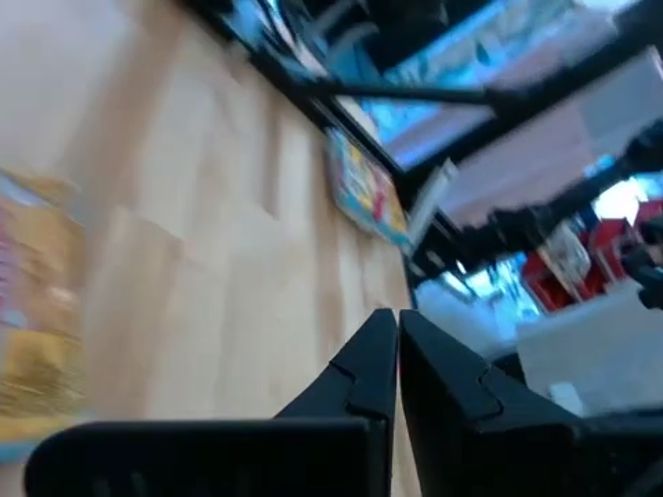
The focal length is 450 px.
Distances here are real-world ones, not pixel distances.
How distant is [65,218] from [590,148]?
2.161 meters

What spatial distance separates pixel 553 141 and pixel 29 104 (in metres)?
2.167

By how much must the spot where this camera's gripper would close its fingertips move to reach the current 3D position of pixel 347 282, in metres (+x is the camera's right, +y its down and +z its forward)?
(0.001, 0.015, 0.357)

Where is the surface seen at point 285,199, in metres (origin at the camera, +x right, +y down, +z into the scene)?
(-0.045, -0.048, 0.443)

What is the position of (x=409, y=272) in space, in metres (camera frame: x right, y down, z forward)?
(0.109, 0.034, 0.618)

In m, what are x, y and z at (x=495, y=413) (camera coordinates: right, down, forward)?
(0.022, 0.022, 0.058)

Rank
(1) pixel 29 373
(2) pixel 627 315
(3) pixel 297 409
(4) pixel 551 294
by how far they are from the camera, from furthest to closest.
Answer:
1. (4) pixel 551 294
2. (2) pixel 627 315
3. (1) pixel 29 373
4. (3) pixel 297 409

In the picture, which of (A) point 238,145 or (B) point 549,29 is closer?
(A) point 238,145

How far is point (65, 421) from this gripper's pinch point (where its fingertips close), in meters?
0.138

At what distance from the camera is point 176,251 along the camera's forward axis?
29.8cm

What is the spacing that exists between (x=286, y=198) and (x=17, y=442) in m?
0.317

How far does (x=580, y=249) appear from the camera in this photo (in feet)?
8.153

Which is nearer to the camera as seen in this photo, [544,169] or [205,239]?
[205,239]

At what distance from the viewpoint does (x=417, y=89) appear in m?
0.549

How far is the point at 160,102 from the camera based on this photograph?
359 mm

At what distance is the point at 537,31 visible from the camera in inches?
98.73

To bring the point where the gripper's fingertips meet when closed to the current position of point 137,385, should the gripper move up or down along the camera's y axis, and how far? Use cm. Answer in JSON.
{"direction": "down", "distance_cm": 5.0}

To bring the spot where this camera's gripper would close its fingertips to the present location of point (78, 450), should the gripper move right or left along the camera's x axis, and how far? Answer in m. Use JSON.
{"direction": "left", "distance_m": 0.036}

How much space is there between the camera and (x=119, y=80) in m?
0.332

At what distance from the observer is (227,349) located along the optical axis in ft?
0.962

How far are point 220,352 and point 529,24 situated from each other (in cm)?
295.1

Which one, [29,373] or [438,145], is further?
[438,145]

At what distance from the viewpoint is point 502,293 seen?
296.6 centimetres

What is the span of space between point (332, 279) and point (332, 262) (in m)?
0.022

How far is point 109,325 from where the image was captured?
237mm

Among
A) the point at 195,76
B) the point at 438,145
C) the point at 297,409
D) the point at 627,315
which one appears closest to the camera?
the point at 297,409

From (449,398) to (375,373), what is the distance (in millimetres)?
12
